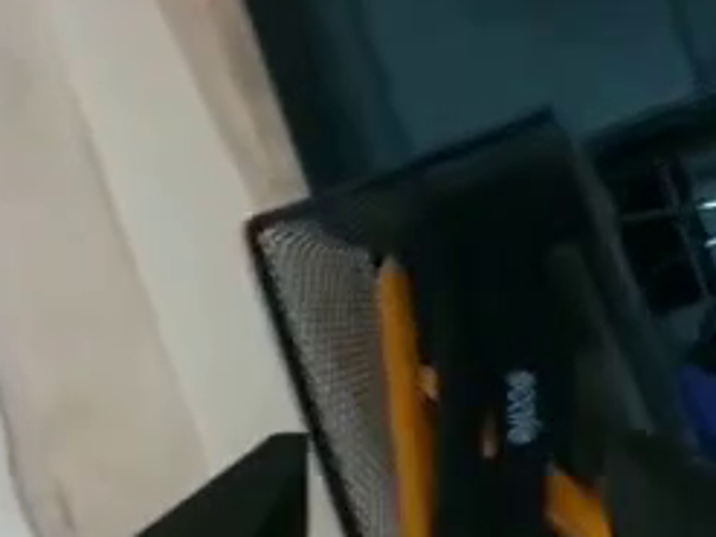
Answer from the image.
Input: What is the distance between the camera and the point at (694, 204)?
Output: 21.3 centimeters.
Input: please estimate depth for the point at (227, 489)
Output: 8.9 centimeters.
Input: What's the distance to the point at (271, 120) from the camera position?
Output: 25.8 centimeters.
